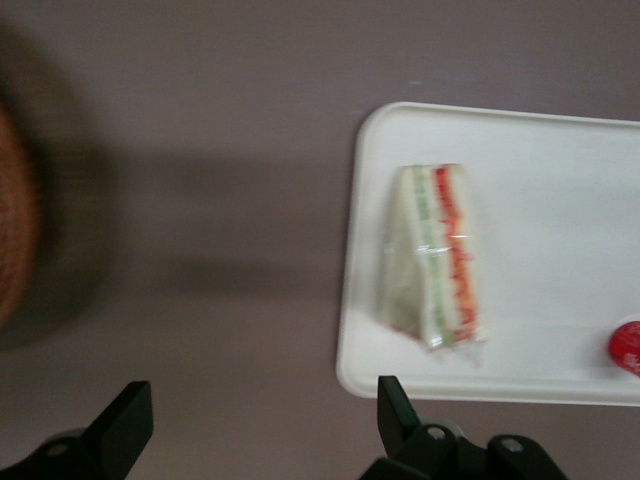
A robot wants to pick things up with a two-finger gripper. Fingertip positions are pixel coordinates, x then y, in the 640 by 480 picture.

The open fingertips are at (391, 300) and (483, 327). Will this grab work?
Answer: Yes

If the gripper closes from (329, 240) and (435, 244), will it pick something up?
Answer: No

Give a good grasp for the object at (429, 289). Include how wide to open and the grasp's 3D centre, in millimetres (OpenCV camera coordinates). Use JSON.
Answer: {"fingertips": [[386, 252], [492, 254]], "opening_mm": 86, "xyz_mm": [93, 7, 309]}

